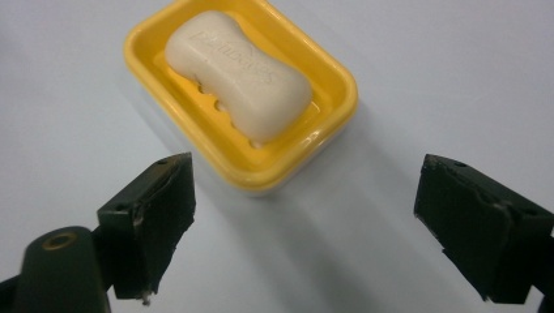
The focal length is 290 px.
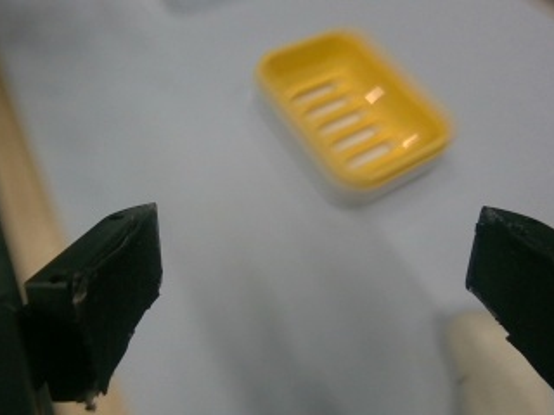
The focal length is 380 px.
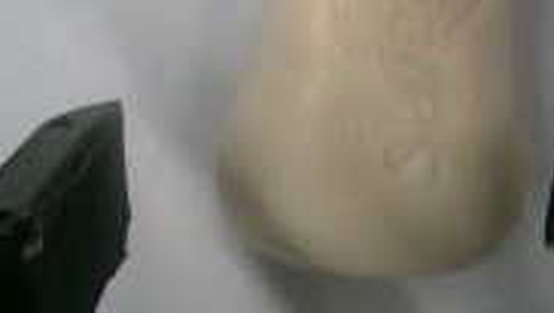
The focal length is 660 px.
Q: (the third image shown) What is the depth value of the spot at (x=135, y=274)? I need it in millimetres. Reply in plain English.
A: Around 139 millimeters.
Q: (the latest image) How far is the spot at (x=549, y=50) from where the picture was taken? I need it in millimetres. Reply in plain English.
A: It's 127 millimeters away.
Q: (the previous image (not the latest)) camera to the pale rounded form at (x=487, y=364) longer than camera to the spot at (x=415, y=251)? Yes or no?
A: No.
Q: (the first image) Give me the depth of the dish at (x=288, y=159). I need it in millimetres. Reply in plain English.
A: Its depth is about 146 millimeters.
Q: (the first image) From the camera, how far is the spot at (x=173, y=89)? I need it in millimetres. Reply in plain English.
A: 180 millimeters, roughly.
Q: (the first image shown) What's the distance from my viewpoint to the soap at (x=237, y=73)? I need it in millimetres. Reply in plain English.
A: It's about 154 millimeters away.
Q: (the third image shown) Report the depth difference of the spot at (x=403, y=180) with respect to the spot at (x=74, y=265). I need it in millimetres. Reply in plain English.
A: Close to 24 millimeters.
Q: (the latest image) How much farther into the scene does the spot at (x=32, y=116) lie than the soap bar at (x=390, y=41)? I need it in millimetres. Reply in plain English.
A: My estimate is 38 millimeters.
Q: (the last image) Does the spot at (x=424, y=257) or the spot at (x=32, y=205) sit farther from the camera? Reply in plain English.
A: The spot at (x=424, y=257), by depth.
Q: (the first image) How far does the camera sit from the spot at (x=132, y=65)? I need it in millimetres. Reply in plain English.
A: About 167 millimeters from the camera.
